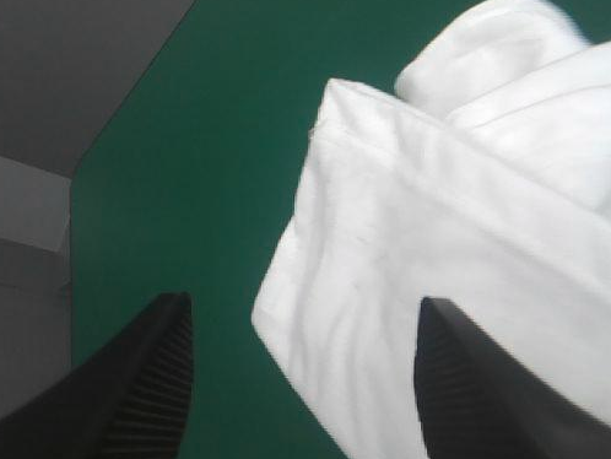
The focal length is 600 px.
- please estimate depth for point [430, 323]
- about 112 millimetres
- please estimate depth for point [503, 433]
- about 79 millimetres
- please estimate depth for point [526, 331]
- about 219 millimetres
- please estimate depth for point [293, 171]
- about 362 millimetres
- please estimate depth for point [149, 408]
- about 95 millimetres
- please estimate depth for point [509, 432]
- about 78 millimetres
